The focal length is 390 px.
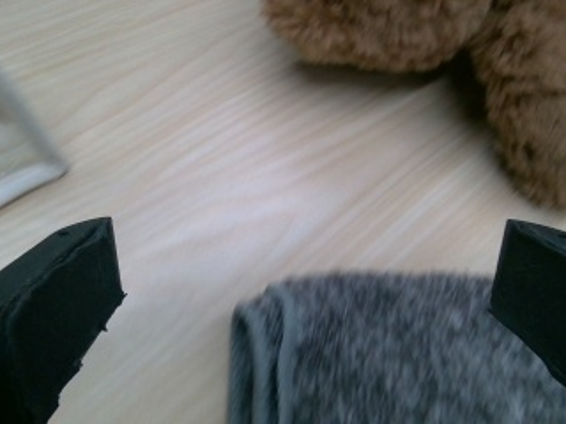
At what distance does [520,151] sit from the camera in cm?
18.6

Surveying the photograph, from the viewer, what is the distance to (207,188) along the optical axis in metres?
0.188

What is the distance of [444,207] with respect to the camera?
192 mm

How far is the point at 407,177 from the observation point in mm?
201

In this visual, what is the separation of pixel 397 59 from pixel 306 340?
150mm

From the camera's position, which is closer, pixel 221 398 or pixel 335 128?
pixel 221 398

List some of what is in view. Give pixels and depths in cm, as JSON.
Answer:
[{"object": "towel", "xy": [391, 352], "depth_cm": 13.9}]

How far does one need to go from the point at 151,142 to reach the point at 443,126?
0.163 m

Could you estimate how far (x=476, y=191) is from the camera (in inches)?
7.82

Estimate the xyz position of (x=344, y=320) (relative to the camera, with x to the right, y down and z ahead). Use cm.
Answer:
(2.2, 3.9, 14.0)

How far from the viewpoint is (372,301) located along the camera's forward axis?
14.6 centimetres

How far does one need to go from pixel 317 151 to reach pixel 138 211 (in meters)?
0.096

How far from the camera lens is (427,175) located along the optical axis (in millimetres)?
202

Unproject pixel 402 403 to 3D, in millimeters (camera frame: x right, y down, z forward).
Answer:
(41, 65, 131)

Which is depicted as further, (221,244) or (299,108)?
(299,108)

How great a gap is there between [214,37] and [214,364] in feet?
0.673

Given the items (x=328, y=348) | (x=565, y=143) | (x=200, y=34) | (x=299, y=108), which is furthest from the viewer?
(x=200, y=34)

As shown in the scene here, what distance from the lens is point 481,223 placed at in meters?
0.188
